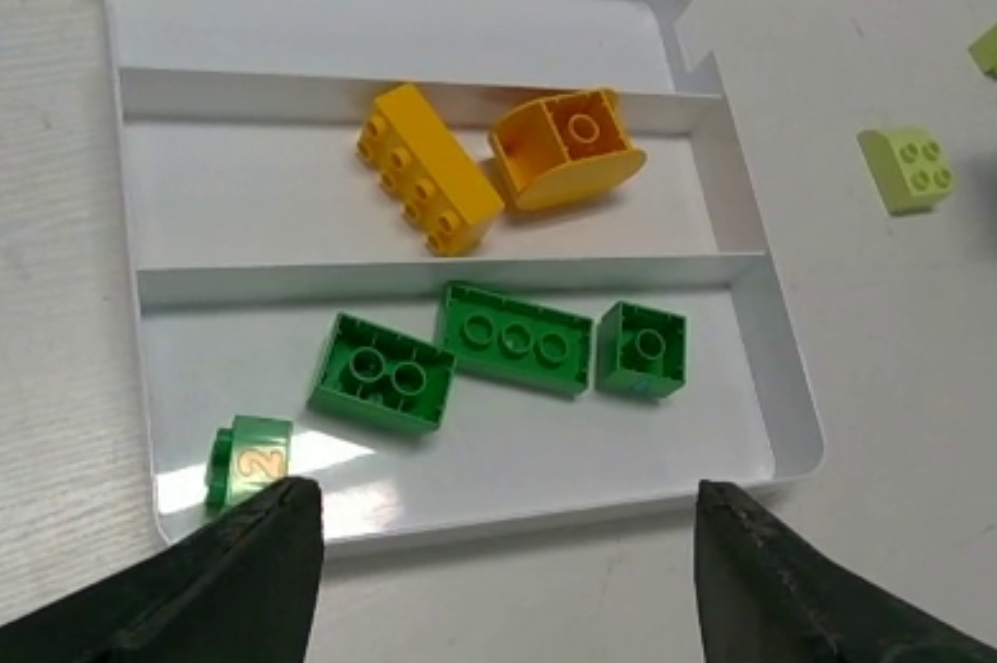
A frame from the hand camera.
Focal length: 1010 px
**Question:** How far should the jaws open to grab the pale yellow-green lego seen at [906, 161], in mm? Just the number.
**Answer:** 37

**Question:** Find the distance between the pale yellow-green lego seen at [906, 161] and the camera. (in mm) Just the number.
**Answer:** 518

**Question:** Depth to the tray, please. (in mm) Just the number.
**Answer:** 422

